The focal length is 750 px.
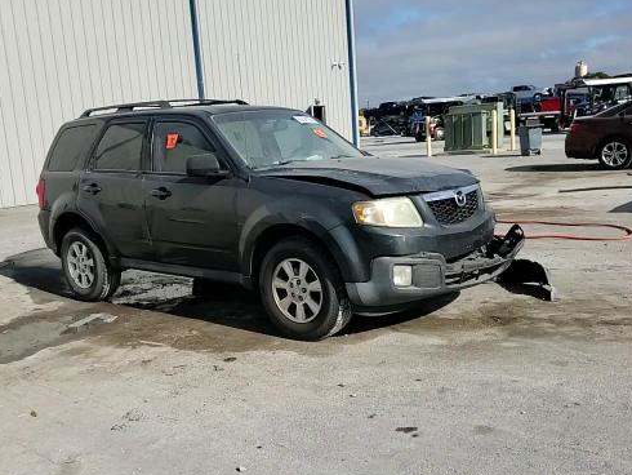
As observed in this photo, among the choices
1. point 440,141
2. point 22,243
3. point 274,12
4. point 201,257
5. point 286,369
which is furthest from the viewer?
point 440,141

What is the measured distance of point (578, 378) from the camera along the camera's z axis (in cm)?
436

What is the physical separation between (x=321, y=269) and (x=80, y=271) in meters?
3.16

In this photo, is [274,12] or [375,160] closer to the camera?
[375,160]

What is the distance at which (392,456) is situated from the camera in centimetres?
355

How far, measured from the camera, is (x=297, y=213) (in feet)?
17.4

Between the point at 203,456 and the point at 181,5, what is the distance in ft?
57.9

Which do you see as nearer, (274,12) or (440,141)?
(274,12)

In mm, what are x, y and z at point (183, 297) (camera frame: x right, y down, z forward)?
(-1291, 586, 7266)

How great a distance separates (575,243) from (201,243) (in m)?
4.65

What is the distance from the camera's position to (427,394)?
4301 mm

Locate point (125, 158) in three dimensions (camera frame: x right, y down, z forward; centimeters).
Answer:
(-173, -72, 680)

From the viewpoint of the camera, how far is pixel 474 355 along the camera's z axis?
16.1ft

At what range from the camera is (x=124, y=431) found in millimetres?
4076

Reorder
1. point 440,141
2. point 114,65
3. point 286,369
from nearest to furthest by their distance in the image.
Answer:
point 286,369 < point 114,65 < point 440,141

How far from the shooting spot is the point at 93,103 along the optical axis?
18021 millimetres

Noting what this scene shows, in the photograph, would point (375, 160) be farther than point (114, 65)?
No

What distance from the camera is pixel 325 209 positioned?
5.19 meters

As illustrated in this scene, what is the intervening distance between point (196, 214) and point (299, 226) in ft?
3.67

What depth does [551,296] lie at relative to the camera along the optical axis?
20.1 feet

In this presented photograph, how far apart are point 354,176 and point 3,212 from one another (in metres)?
12.4

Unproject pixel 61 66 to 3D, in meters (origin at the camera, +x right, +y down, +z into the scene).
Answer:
(-5.88, -3.94, 17.30)

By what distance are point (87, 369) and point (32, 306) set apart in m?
2.40
